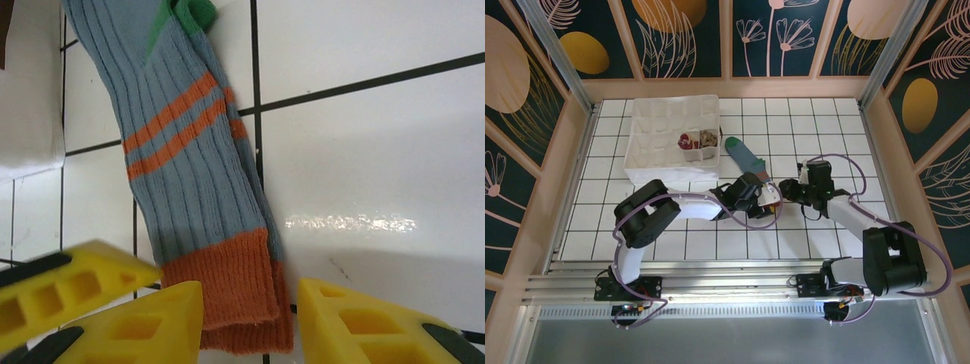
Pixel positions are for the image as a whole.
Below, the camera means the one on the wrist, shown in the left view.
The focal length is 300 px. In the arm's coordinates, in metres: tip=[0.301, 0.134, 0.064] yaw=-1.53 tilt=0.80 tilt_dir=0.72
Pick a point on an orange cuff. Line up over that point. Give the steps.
Orange cuff: pixel (235, 292)
Spot straight below the gripper: (311, 271)
Offset right in the picture ≈ -0.036 m
Offset up in the picture ≈ -0.012 m
Picture right, in the arm's axes = (cos(yaw), sin(yaw)) = (cos(-1.53), sin(-1.53)) = (0.041, -0.999)
Picture up, in the arm's axes = (-sin(yaw), cos(yaw)) = (0.999, 0.041)
Move = offset right · picture right + offset up · picture up = -0.036 · (0.041, -0.999) + (-0.012) · (0.999, 0.041) = (-0.013, 0.035) m
Target = tip + move = (0.301, 0.134) + (-0.013, 0.035) = (0.288, 0.169) m
Distance to move = √((-0.013)² + 0.035²) = 0.037 m
Lined up already (within 0.02 m)? 0.037 ≥ 0.02, so no
